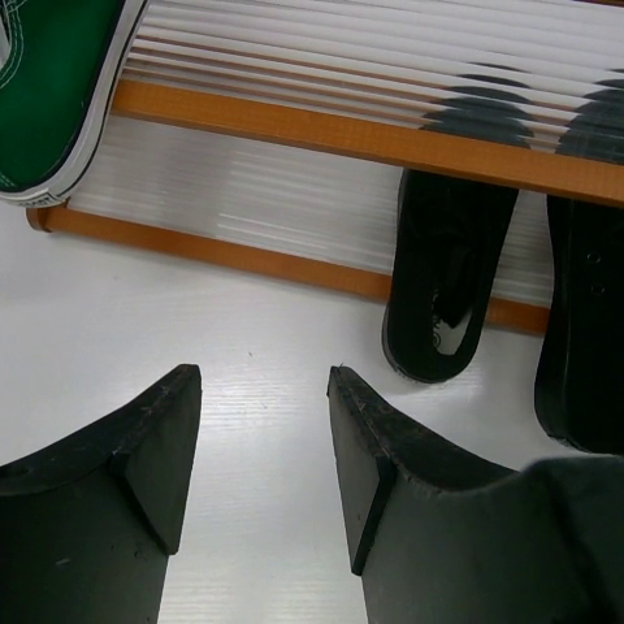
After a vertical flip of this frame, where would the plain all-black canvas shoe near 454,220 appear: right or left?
right

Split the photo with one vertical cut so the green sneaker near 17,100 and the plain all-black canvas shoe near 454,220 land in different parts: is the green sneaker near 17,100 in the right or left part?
left

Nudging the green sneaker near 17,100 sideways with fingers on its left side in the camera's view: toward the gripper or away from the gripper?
toward the gripper

